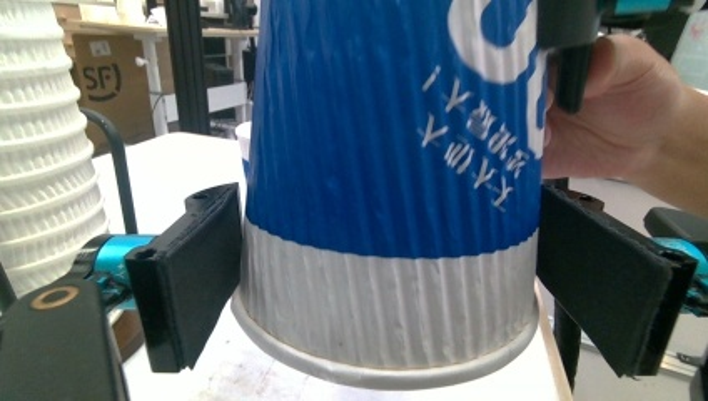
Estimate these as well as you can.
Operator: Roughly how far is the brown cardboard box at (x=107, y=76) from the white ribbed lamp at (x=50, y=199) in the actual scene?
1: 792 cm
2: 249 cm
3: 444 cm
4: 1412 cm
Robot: 2: 249 cm
